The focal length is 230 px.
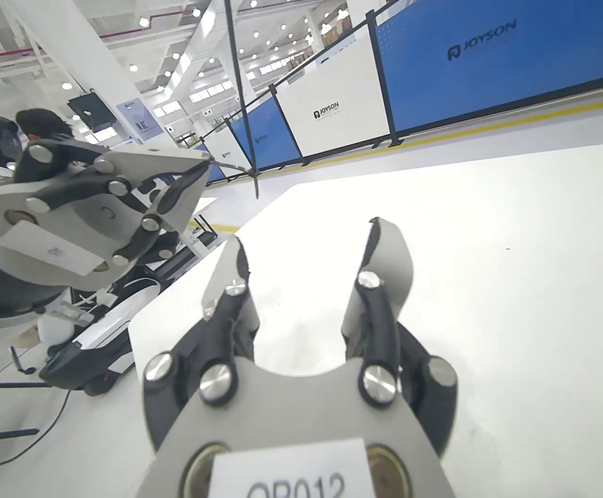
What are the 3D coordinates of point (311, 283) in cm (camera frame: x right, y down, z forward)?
(0.9, 6.7, 31.6)

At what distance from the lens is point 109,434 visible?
3.626 feet

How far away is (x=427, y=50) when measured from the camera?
1.743 metres

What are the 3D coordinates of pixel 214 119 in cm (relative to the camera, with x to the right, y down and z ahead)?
(-240.1, -313.9, 552.8)

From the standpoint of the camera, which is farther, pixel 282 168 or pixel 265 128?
pixel 282 168

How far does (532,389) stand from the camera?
0.468 feet

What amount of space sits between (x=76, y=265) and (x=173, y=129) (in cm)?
655.0

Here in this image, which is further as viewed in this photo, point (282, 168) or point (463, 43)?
point (282, 168)

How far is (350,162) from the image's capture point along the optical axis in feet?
8.202

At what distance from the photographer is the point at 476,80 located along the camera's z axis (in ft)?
5.569

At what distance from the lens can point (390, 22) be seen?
1.761m

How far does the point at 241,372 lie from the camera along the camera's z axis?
62 mm

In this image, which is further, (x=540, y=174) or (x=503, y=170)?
(x=503, y=170)

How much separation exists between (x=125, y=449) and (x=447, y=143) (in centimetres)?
290.1

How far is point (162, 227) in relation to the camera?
12.5 cm

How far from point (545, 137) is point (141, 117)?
15.845ft

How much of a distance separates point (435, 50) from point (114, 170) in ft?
8.097
